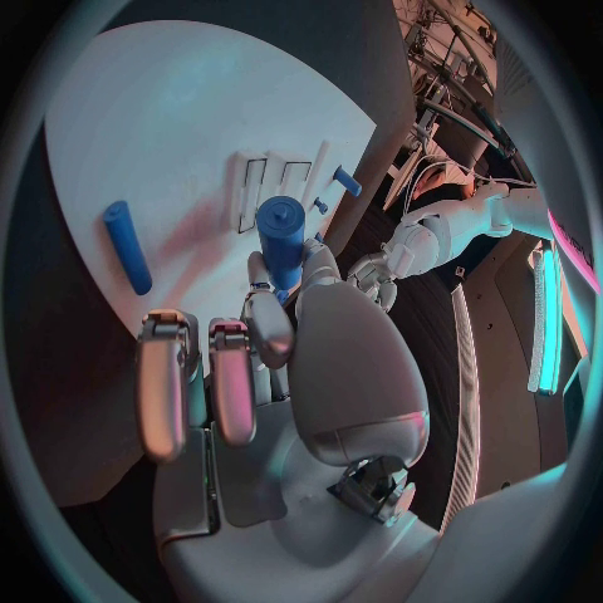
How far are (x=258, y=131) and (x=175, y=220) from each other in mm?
79

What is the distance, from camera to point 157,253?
0.311ft

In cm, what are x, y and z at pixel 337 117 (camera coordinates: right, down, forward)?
(4.6, -17.0, 15.0)

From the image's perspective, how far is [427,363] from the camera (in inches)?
47.38

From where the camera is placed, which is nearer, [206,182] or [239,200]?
[206,182]

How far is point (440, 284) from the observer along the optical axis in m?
2.029

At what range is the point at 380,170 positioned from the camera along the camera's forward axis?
1.460ft

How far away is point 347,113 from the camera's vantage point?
0.515 ft

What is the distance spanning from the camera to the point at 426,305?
159.9 centimetres

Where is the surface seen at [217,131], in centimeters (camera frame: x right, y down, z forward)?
(-5.0, -8.5, 8.0)

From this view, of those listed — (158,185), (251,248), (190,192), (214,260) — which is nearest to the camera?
(158,185)

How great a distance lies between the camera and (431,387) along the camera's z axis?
1100mm

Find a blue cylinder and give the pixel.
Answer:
(280,233)

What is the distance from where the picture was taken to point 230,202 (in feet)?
0.417

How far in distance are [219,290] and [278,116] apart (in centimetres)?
15.8

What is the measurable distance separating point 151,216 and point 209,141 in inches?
2.04

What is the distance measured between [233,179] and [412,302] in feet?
6.121

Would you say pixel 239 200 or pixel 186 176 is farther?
pixel 239 200
